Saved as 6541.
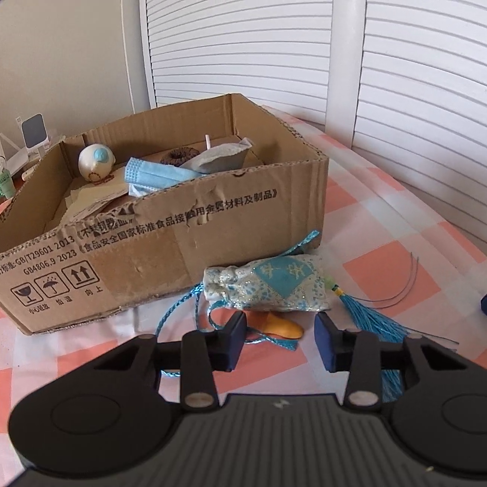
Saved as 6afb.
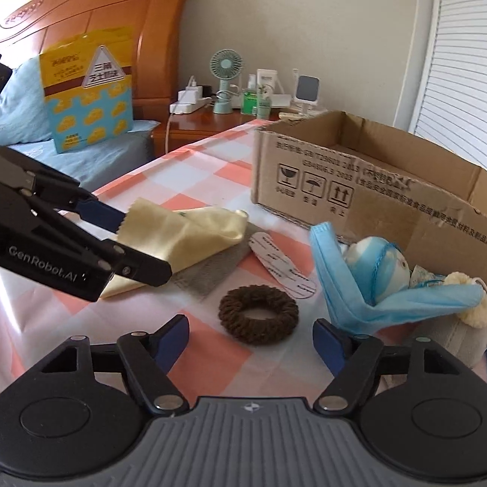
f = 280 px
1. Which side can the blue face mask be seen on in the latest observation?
right
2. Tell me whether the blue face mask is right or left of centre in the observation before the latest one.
left
